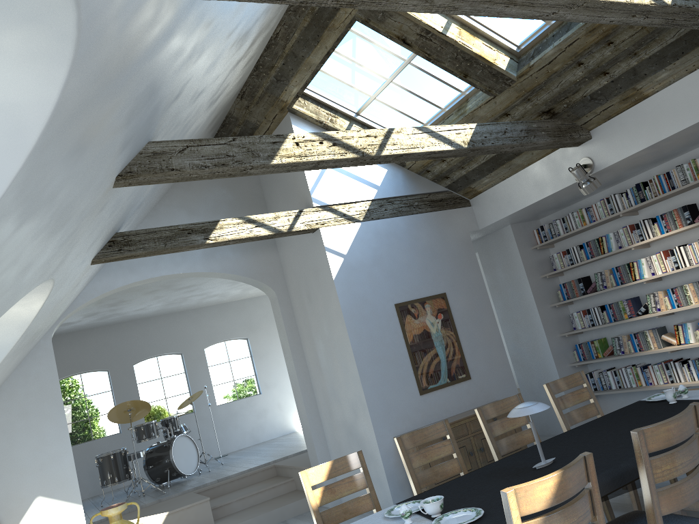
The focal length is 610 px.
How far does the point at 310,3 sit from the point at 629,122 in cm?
419

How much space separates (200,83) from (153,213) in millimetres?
3318

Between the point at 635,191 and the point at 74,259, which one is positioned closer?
the point at 74,259

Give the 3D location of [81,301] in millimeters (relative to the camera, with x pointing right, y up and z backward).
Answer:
(-2913, -434, -6582)

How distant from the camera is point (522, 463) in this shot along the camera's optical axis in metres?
3.62

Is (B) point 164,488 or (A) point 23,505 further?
(B) point 164,488

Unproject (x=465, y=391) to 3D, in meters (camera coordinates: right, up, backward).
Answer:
(1.33, -1.49, -6.96)

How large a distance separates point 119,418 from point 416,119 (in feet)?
20.1

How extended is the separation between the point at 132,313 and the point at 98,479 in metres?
3.00

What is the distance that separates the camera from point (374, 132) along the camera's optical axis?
4.86 meters

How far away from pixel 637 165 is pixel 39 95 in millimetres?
5938

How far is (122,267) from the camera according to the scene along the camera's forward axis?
6.87 metres

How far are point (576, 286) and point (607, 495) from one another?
5085 mm

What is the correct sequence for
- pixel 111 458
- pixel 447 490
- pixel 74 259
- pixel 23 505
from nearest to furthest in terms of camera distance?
pixel 447 490, pixel 74 259, pixel 23 505, pixel 111 458

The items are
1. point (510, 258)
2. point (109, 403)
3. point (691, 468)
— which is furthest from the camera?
point (109, 403)

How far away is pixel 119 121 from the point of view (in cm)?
296

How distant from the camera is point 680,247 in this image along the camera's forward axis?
20.9 feet

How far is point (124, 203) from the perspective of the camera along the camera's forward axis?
493 centimetres

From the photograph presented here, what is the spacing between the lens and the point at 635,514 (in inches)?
117

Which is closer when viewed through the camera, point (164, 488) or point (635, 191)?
point (635, 191)

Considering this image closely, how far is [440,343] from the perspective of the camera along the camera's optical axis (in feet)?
22.9

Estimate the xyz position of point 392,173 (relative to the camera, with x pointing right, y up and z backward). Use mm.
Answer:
(516, 1069, -7322)

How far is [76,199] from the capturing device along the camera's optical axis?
3309 mm
